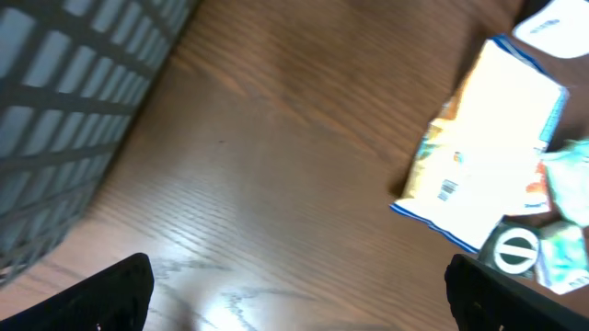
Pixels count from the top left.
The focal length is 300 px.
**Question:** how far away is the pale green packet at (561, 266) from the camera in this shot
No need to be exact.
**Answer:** 355 mm

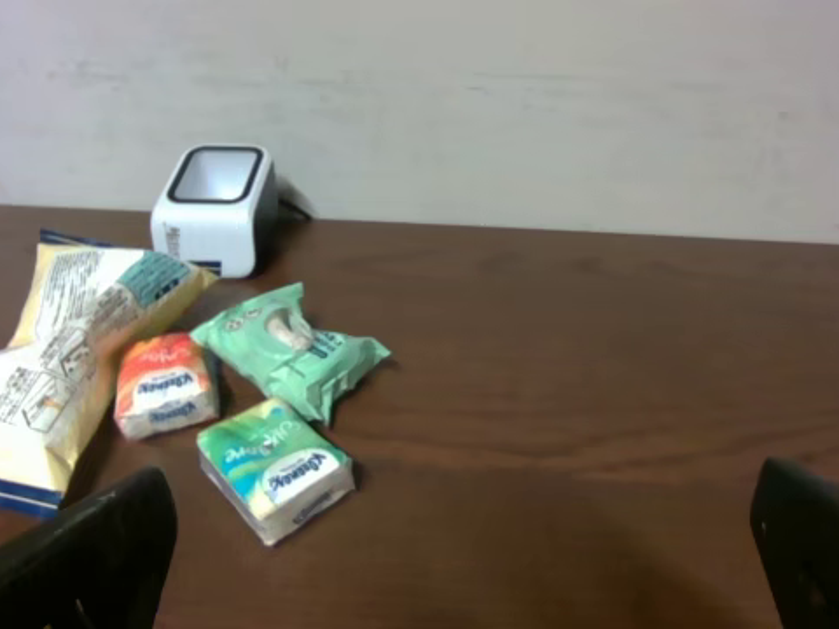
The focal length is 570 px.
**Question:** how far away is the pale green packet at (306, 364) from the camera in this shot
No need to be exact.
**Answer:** 338 mm

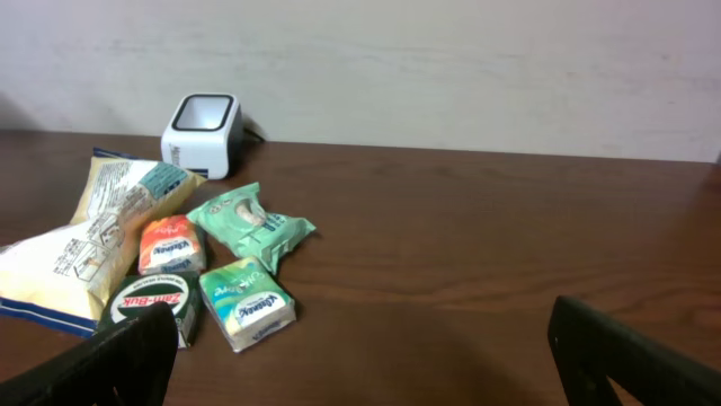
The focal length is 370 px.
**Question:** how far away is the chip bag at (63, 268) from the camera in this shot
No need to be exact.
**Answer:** 284 mm

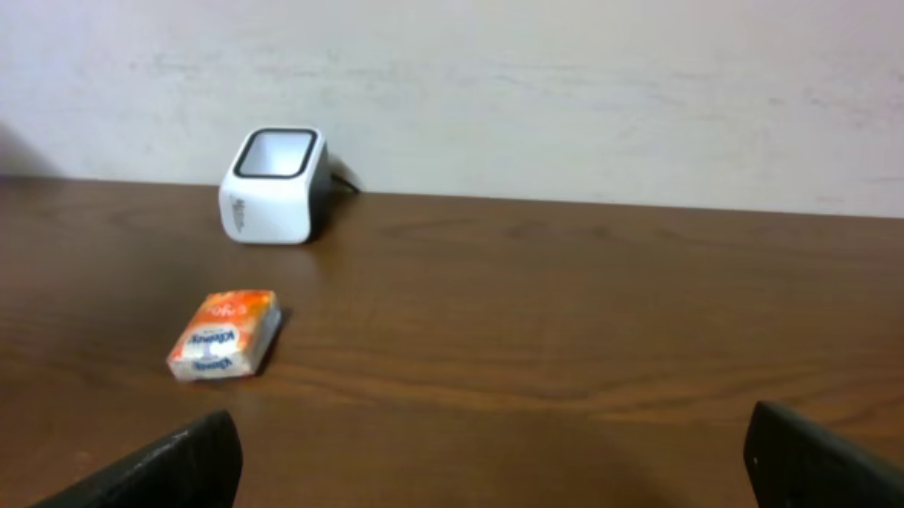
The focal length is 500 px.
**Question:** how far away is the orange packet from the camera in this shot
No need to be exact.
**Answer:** 321 mm

